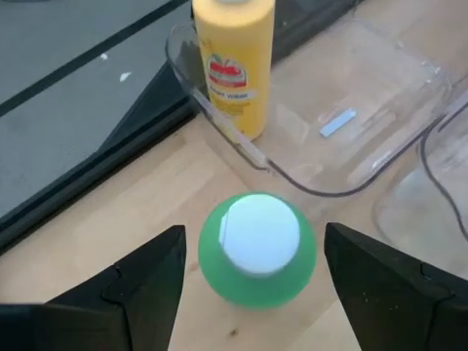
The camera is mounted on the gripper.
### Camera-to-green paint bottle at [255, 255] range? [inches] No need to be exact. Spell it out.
Four inches.

